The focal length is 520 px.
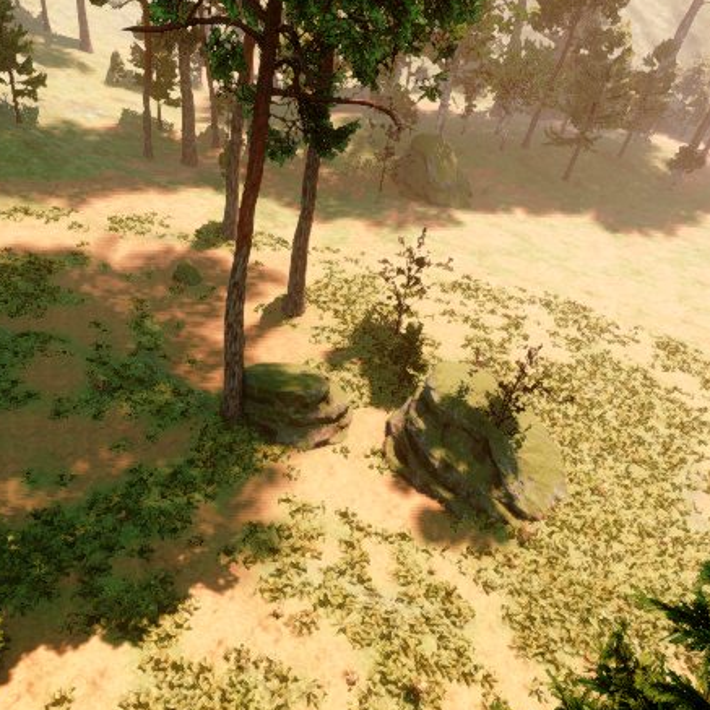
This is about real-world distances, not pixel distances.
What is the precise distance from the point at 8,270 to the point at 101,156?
19.9 m

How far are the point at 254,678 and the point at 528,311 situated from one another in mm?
28437

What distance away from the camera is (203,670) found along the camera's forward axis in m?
13.3

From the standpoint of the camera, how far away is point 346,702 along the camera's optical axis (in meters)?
13.3

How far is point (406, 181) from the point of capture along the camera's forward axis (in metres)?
51.5

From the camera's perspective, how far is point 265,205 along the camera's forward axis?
145ft

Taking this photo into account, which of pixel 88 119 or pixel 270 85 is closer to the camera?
pixel 270 85

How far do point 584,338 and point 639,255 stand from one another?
751 inches

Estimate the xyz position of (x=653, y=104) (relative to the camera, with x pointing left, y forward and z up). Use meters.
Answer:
(-31.78, 60.15, 26.61)

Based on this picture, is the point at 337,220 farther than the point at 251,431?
Yes

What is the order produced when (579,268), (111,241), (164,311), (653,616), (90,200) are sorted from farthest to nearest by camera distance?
(579,268)
(90,200)
(111,241)
(164,311)
(653,616)

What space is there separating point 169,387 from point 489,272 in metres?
25.6

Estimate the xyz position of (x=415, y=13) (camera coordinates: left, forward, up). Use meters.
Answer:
(-1.27, 12.10, 7.46)

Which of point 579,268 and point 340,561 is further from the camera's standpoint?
point 579,268

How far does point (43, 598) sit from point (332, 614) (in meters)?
8.59

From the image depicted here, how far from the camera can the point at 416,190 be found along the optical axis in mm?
51078

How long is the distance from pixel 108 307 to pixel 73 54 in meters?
54.4

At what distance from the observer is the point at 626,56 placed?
52.3 metres

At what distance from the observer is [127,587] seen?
14.8 metres

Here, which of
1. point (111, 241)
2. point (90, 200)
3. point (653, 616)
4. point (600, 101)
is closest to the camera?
point (653, 616)

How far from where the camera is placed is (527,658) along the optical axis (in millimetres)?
16000

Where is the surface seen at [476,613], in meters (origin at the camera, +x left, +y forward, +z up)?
(-4.03, 17.13, -8.65)

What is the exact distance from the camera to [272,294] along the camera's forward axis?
31.9m
